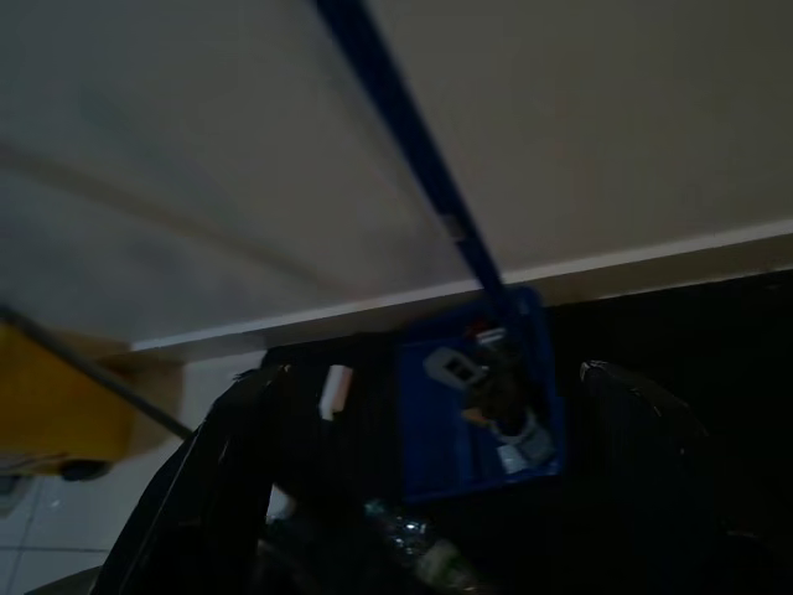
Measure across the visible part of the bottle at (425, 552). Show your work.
Real span ≈ 5.3 cm
Opposite edges: (411, 570), (437, 538)
Apparent span = √((437 − 411)² + (570 − 538)²) = 41 px
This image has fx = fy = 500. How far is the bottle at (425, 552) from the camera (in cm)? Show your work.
Depth = focal length × real span ÷ apparent span = 500 × 5.3 ÷ 41 = 64.6 cm
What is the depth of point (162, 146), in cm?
48.1
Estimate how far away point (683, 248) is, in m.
0.609
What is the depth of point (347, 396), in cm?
83.2
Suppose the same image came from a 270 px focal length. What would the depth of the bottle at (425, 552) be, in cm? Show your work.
Depth = focal length × real span ÷ apparent span = 270 × 5.3 ÷ 41 = 34.9 cm
